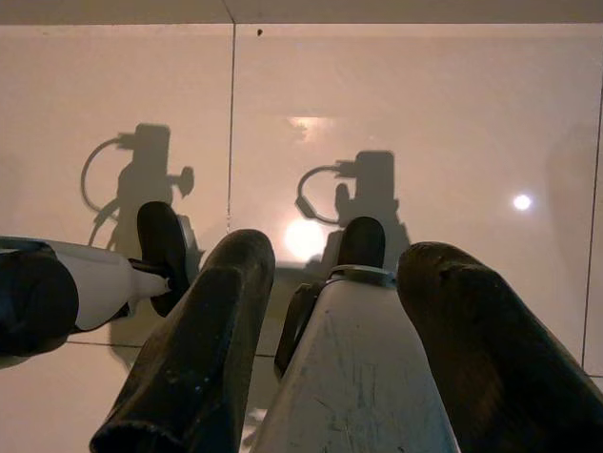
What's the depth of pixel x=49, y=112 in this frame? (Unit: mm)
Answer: 648
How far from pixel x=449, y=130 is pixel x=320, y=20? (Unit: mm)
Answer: 265
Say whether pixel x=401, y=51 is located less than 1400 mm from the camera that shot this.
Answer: yep
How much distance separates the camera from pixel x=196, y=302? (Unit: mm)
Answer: 65
